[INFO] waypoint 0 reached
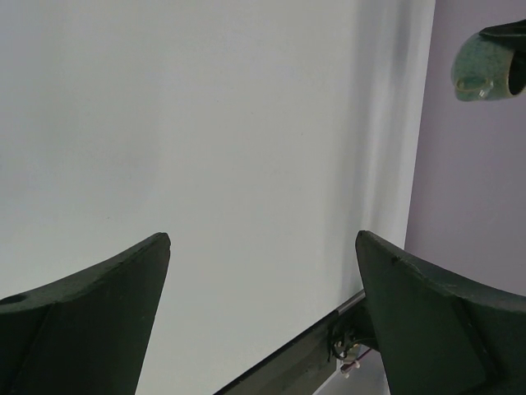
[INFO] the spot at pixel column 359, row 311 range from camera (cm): 58.6
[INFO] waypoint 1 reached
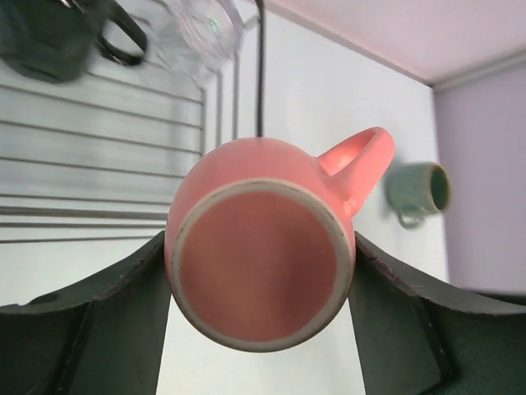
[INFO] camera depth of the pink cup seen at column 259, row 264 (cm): 9.9
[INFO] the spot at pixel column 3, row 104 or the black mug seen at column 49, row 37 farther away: spot at pixel column 3, row 104
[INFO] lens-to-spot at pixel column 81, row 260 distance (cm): 29.9
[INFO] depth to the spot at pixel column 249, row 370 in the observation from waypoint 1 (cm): 39.8
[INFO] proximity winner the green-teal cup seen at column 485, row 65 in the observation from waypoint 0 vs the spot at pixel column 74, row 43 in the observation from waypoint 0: spot at pixel column 74, row 43 in the observation from waypoint 0
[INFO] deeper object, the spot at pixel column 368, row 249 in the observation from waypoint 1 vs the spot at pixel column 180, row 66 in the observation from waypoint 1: spot at pixel column 180, row 66 in the observation from waypoint 1
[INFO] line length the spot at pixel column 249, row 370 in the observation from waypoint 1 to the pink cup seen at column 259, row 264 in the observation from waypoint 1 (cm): 35.7
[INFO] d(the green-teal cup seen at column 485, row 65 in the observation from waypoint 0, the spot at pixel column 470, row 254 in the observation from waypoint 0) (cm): 44.6
